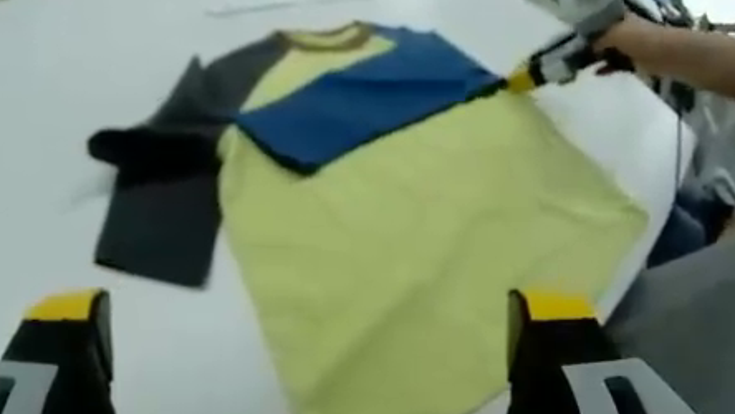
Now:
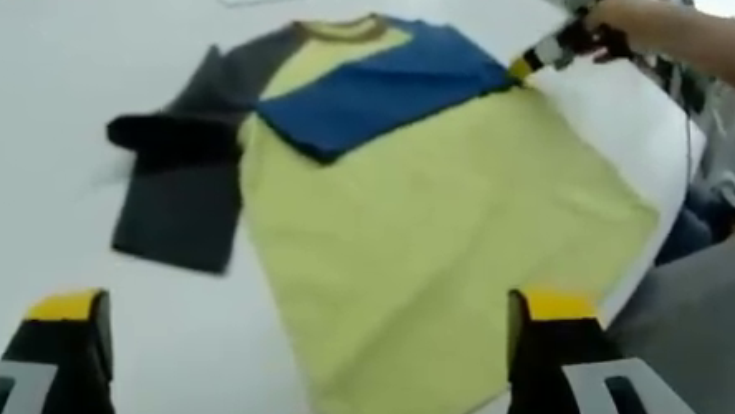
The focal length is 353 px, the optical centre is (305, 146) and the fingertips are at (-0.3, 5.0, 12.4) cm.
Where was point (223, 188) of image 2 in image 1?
[202, 202]
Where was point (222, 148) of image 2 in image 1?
[202, 160]
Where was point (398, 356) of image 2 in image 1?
[381, 367]
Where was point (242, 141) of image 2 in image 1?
[221, 153]
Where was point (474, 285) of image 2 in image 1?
[460, 293]
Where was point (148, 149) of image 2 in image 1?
[129, 163]
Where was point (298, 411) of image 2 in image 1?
out of view
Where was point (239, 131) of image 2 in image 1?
[218, 144]
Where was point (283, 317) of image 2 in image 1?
[264, 330]
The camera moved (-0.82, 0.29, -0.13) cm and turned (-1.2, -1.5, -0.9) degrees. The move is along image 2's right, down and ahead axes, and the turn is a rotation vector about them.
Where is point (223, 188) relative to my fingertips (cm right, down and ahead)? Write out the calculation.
Match in image 1: (202, 202)
Lens distortion: too large to triangulate
Estimated depth ≈ 25.2 cm
Right of the camera ≈ -6.0 cm
Down from the camera ≈ 3.1 cm
From the fingertips = (right, down, depth) - fingertips = (-6.0, 3.1, 25.2) - (-0.3, 5.0, 12.4) = (-5.7, -1.9, 12.8) cm
Between the fingers? no
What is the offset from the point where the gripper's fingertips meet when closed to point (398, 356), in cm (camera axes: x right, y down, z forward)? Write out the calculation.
Match in image 1: (381, 367)
Lens distortion: too large to triangulate
Estimated depth ≈ 16.9 cm
Right of the camera ≈ 5.2 cm
Down from the camera ≈ 11.9 cm
From the fingertips = (right, down, depth) - fingertips = (5.2, 11.9, 16.9) - (-0.3, 5.0, 12.4) = (5.5, 6.9, 4.5) cm
Between the fingers? no
